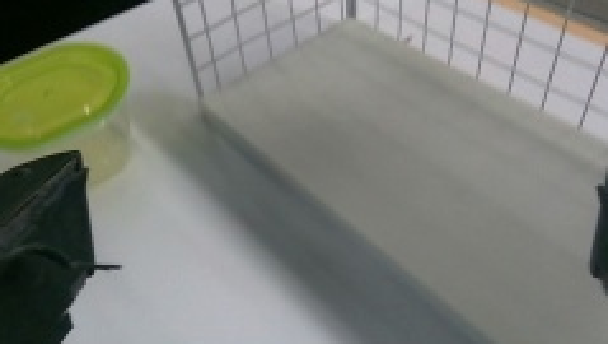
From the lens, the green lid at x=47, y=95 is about 346 millimetres away.
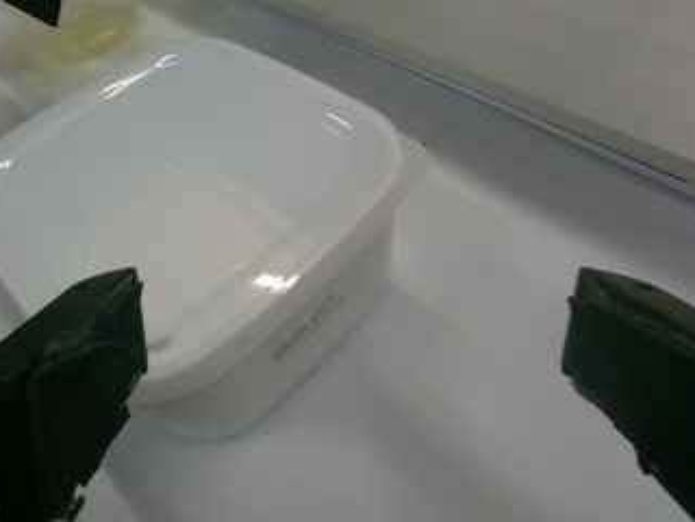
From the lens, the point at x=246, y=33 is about 302 millimetres away.
